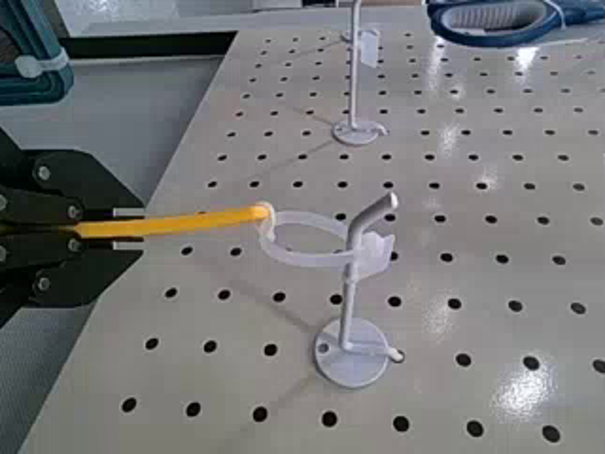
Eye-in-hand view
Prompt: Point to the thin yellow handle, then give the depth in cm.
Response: [172, 224], 12.4 cm

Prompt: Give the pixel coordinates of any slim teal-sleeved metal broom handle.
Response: Not in view.

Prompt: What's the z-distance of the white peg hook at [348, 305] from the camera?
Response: 14.8 cm.

